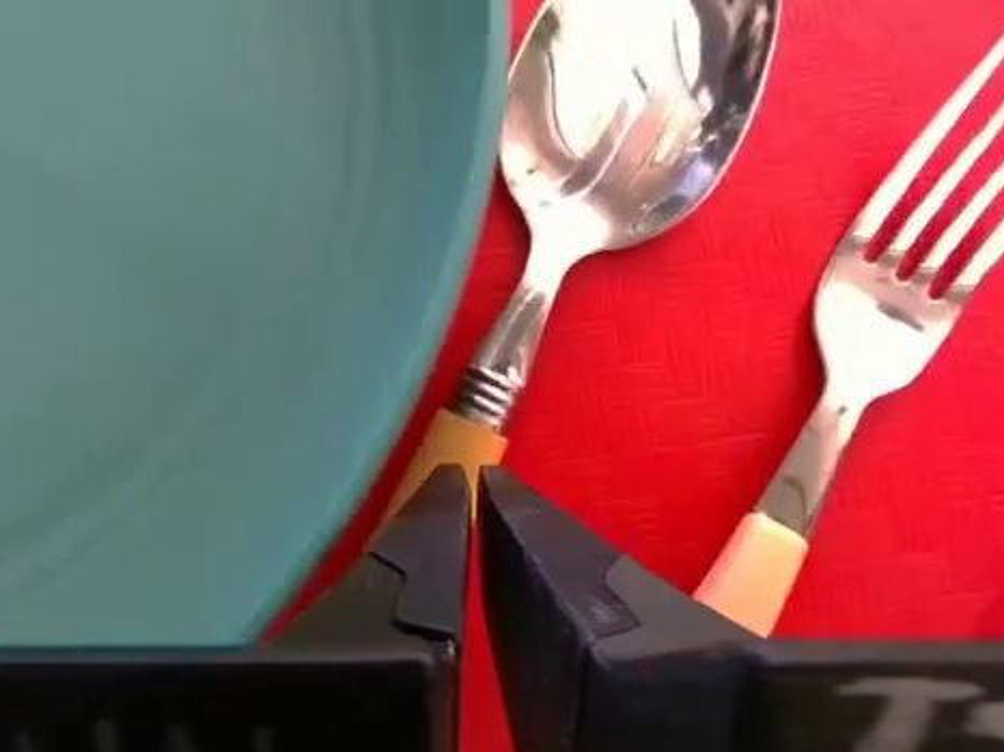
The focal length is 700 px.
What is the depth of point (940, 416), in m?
0.128
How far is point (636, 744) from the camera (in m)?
0.052
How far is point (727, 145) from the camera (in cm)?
12.2
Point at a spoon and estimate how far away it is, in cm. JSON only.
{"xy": [640, 72], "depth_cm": 12.3}
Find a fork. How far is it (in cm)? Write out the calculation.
Pixel: (888, 311)
Endpoints: (825, 274), (936, 348)
Size in pixels = √((936 - 825)² + (348 - 274)²) = 133 px
Real size ≈ 2.3 cm
Distance from the camera = focal length · real size / size in pixels = 700 · 2.3 / 133 = 12.1 cm
